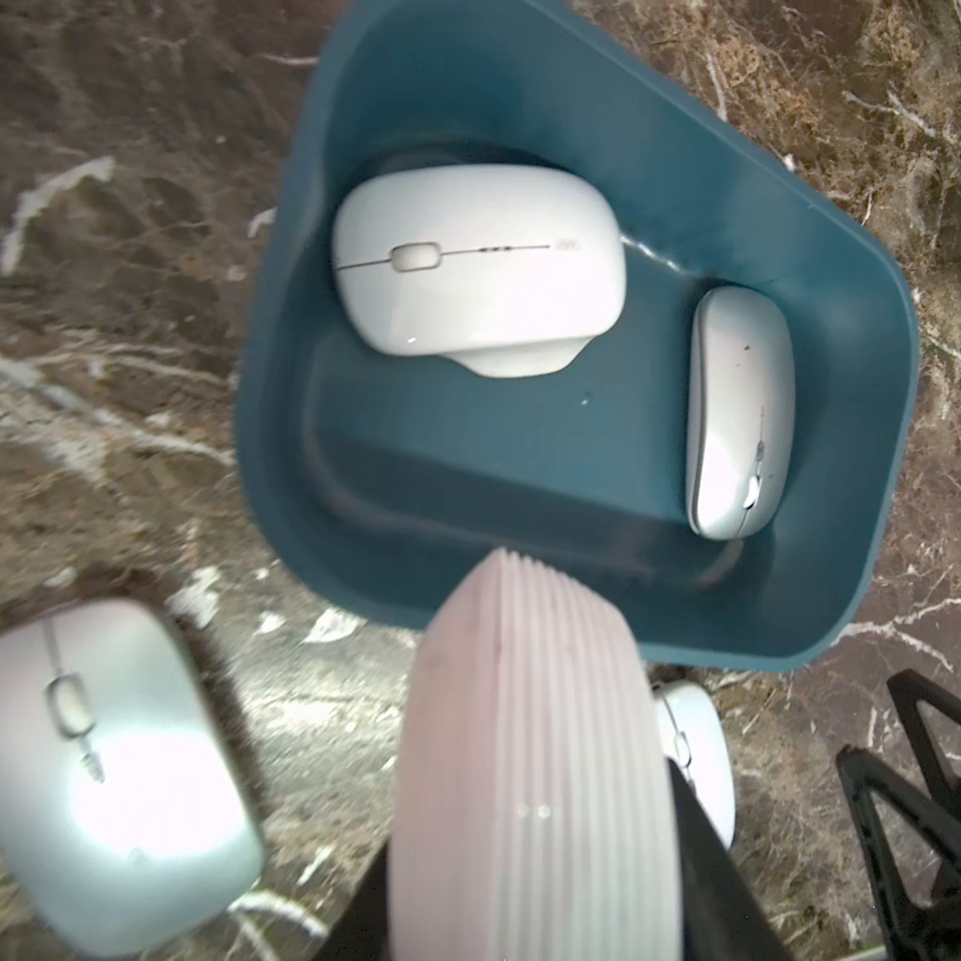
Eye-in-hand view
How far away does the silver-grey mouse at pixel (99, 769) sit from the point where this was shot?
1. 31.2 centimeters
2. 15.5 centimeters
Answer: 2. 15.5 centimeters
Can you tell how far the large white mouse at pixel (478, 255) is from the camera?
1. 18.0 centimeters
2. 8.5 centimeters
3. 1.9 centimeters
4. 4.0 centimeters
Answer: 1. 18.0 centimeters
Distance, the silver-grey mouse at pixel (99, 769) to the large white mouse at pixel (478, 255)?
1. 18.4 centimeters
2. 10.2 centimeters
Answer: 1. 18.4 centimeters
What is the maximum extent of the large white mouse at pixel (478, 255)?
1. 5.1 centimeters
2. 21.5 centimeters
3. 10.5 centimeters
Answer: 3. 10.5 centimeters
